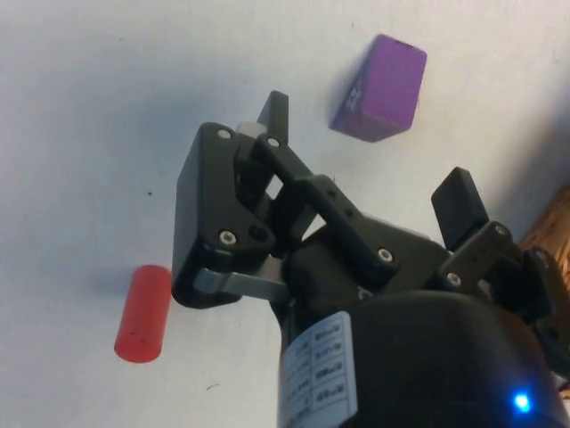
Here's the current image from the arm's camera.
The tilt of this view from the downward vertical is 41°.
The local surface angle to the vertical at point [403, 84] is 46°.
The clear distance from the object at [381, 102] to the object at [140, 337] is 6.2 in.
